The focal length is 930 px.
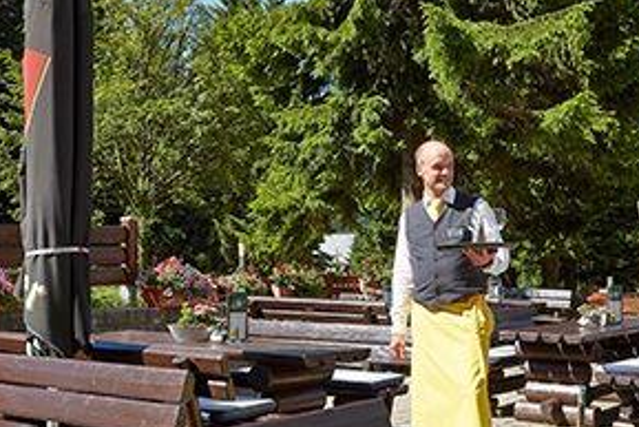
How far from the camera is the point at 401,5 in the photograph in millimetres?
16461

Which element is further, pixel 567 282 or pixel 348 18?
pixel 567 282

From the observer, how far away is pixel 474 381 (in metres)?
4.68

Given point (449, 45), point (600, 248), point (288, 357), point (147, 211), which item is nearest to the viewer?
point (288, 357)

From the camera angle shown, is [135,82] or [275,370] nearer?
[275,370]

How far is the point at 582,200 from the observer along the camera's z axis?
19.7 meters

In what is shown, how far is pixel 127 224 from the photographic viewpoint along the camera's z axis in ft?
36.3

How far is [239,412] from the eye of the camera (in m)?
4.84

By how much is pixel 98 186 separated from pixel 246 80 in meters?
5.91

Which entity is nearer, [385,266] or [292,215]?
[292,215]

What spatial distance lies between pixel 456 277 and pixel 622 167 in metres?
13.1

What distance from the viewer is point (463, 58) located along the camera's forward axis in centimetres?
1493

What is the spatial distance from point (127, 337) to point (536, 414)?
3.61 m

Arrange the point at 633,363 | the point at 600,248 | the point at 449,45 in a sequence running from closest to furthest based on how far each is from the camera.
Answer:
the point at 633,363 < the point at 449,45 < the point at 600,248

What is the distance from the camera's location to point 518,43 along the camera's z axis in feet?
49.7

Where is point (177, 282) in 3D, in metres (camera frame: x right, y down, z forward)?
(-1.25, 0.61, 8.21)

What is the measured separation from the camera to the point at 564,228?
70.1ft

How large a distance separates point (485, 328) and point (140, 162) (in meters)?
16.7

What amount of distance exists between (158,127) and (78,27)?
605 inches

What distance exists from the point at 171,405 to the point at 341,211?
13385mm

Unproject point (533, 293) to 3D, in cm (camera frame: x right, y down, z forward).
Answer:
(273, 101, 1181)

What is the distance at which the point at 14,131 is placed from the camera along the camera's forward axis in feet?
74.3

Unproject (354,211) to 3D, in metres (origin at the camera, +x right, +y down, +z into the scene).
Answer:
(0.65, -0.04, 17.07)
